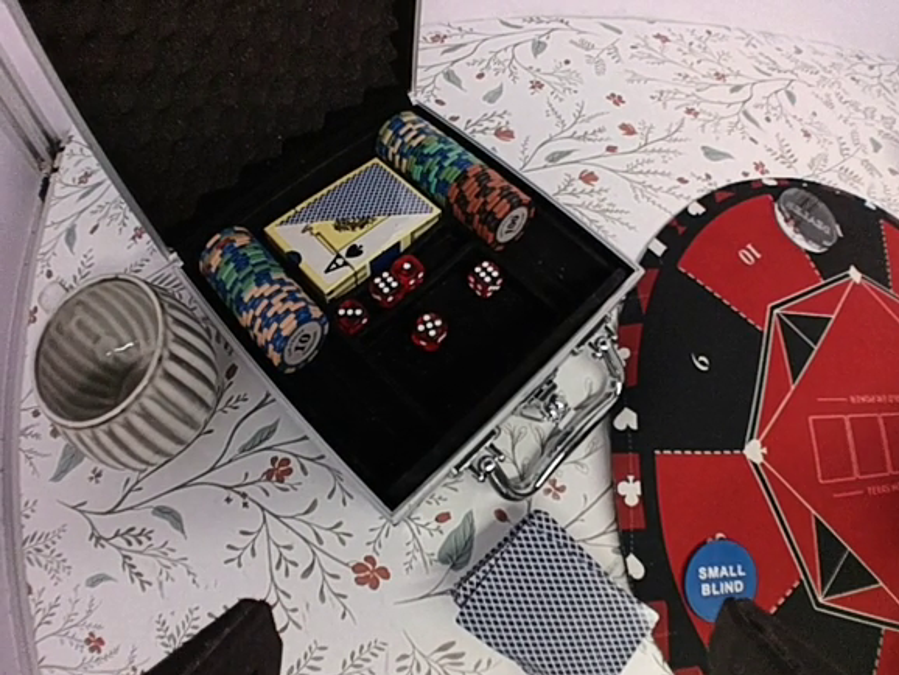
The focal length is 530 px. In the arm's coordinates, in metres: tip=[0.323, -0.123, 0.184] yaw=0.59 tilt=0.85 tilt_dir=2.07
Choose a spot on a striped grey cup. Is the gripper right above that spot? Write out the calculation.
Striped grey cup: at (126, 364)
Spot straight below the gripper: (460, 602)
Gap right in the image ≈ -0.212 m
Gap up in the image ≈ 0.120 m
Image right, in the arm's axes = (cos(yaw), sin(yaw)) = (cos(0.59), sin(0.59)) = (0.831, 0.556)
Image up, in the arm's axes = (-sin(yaw), cos(yaw)) = (-0.556, 0.831)
Move = gap right × image right + gap up × image up = -0.212 × (0.831, 0.556) + 0.120 × (-0.556, 0.831) = (-0.243, -0.018) m
Goal = tip + move = (0.323, -0.123) + (-0.243, -0.018) = (0.080, -0.141) m
Distance to move = √((-0.243)² + (-0.018)²) = 0.244 m
Lined up (within 0.02 m)? 0.244 ≥ 0.02, so no
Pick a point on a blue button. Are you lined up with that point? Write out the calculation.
Blue button: at (720, 574)
Spot straight below the gripper: (460, 602)
Gap right in the image ≈ 0.148 m
Gap up in the image ≈ 0.007 m
Image right, in the arm's axes = (cos(yaw), sin(yaw)) = (cos(0.59), sin(0.59)) = (0.831, 0.556)
Image up, in the arm's axes = (-sin(yaw), cos(yaw)) = (-0.556, 0.831)
Move = gap right × image right + gap up × image up = 0.148 × (0.831, 0.556) + 0.007 × (-0.556, 0.831) = (0.119, 0.088) m
Goal = tip + move = (0.323, -0.123) + (0.119, 0.088) = (0.442, -0.035) m
Distance to move = √(0.119² + 0.088²) = 0.148 m
Lined up (within 0.02 m)? 0.148 ≥ 0.02, so no
